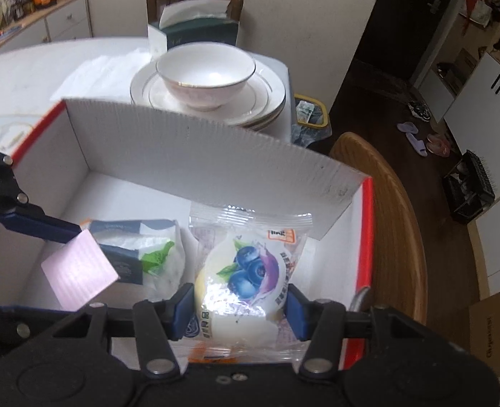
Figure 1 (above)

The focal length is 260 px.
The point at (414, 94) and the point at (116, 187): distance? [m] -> 2.93 m
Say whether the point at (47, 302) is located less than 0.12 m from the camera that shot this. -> no
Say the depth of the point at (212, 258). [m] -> 0.14 m
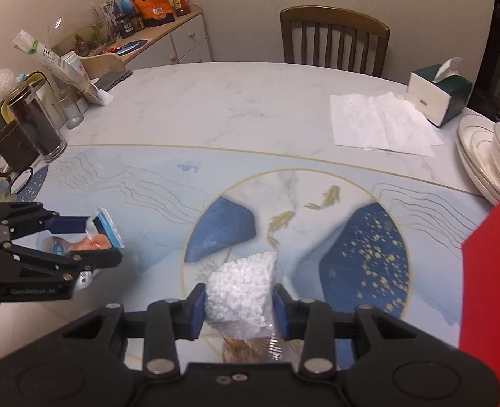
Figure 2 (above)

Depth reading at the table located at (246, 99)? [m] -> 0.47 m
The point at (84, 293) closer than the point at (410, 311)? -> no
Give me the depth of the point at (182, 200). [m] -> 0.34 m
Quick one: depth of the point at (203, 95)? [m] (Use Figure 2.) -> 0.49 m
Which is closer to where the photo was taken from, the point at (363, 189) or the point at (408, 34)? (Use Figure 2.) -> the point at (363, 189)
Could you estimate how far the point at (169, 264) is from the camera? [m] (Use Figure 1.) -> 0.20 m
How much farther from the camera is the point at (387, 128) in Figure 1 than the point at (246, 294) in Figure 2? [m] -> 1.67 m
